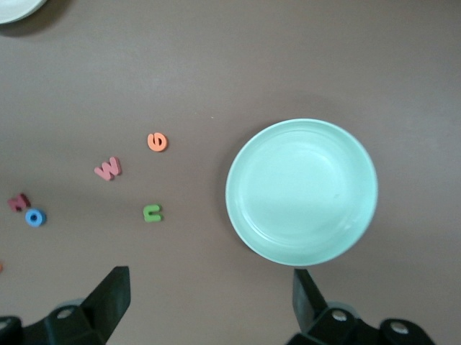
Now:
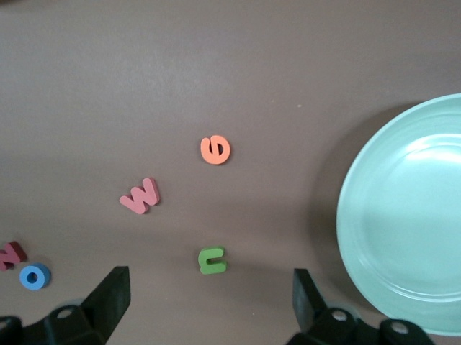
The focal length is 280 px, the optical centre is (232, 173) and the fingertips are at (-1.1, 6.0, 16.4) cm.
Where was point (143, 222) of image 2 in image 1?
[109, 186]
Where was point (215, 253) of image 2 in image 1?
[154, 208]
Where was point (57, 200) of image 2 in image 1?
[52, 167]
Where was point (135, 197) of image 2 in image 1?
[104, 169]
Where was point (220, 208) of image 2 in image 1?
[159, 180]
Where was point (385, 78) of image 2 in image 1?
[263, 104]
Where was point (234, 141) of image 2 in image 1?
[170, 137]
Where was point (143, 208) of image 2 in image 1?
[109, 177]
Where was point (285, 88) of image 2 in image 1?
[204, 104]
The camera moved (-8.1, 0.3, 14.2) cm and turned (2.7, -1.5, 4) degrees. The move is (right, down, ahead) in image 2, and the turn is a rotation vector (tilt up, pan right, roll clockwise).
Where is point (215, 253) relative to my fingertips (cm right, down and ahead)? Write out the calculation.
Match in image 1: (154, 208)
Lens distortion: small
Corrected for the turn = (154, 208) rotated by (-2.7, 1.5, -4) degrees = (164, 226)
Parallax in x = 164 - 215 = -51 px
Pixels from centre = 164 - 232 = -68 px
Depth = (focal length · move right - pixels from centre · move ahead) / parallax = (280 · (-8.1) - (-68) · 14.2) / (-51) = (-2268 - (-965.6)) / (-51) = -1302.4 / (-51) = 25.5 cm
Right of the camera = (x - centre x) · depth / focal length = (215 - 232) · 25.5 / 280 = -1.5 cm
Down from the camera = (y - centre y) · depth / focal length = (253 - 173) · 25.5 / 280 = 7.3 cm
Offset = (right, down, depth) - fingertips = (-1.5, 7.3, 25.5) - (-1.1, 6.0, 16.4) = (-0.4, 1.3, 9.1) cm
Between the fingers? no
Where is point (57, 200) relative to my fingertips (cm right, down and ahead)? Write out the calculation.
Match in image 1: (52, 167)
Lens distortion: small
Corrected for the turn = (52, 167) rotated by (-2.7, 1.5, -4) degrees = (62, 192)
Parallax in y = 192 - 200 = -8 px, too small to triangulate
Depth by eye ≈ 26.6 cm
Right of the camera ≈ -16.8 cm
Down from the camera ≈ 2.6 cm
Offset = (right, down, depth) - fingertips = (-16.8, 2.6, 26.6) - (-1.1, 6.0, 16.4) = (-15.7, -3.4, 10.2) cm
Between the fingers? no
